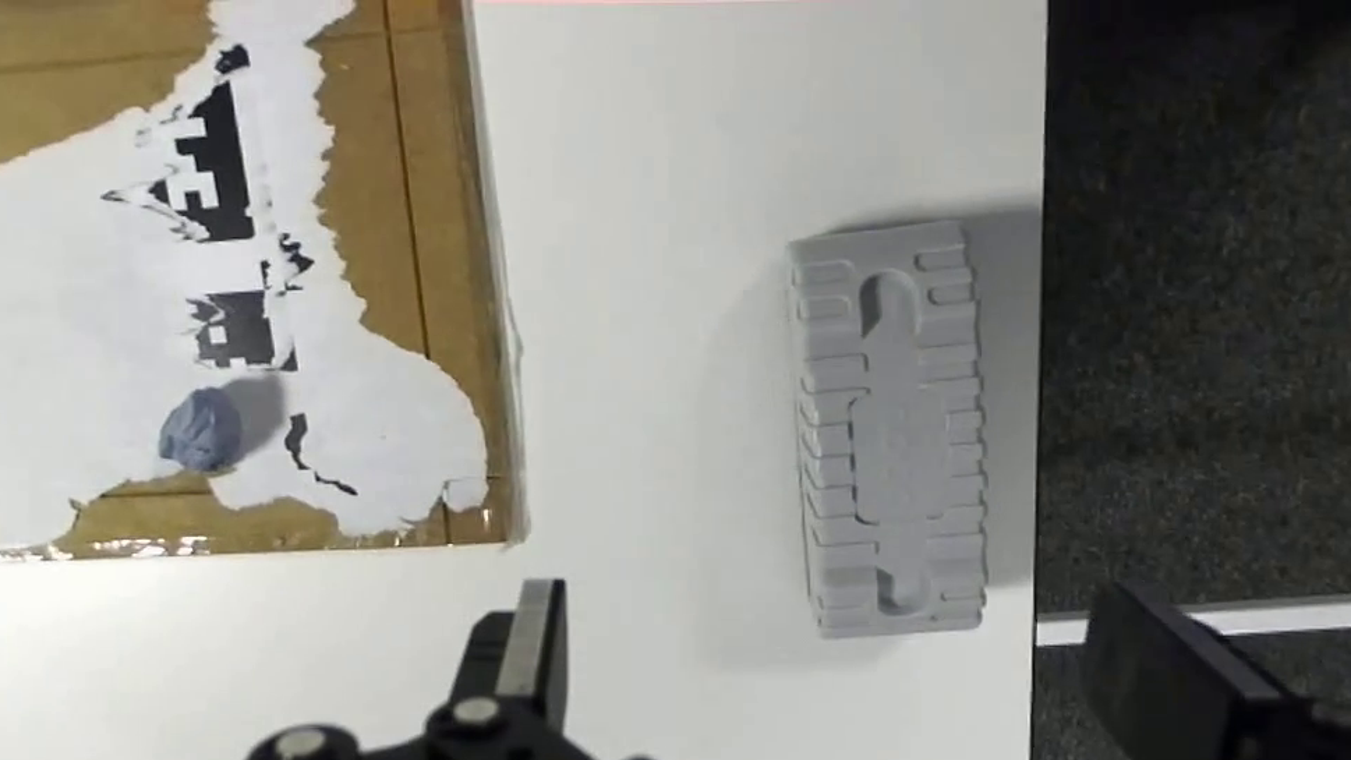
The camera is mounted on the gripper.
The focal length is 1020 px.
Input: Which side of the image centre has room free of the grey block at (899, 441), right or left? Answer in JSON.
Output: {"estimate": "left"}
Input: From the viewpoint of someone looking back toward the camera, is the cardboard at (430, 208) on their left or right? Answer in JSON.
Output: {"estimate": "right"}
